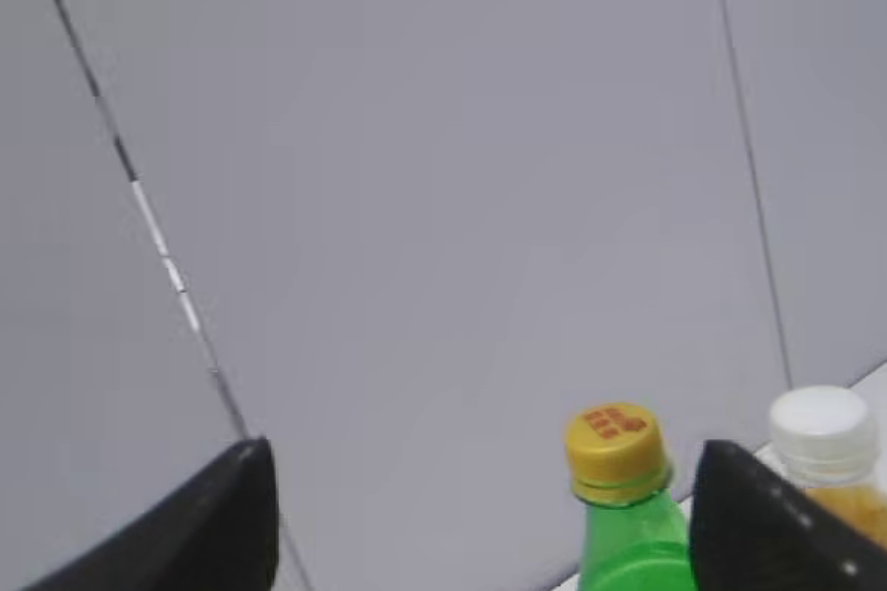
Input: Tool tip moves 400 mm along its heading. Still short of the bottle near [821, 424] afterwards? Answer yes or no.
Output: No
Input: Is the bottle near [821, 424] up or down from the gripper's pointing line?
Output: down
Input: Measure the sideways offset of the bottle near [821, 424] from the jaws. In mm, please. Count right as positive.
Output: 149
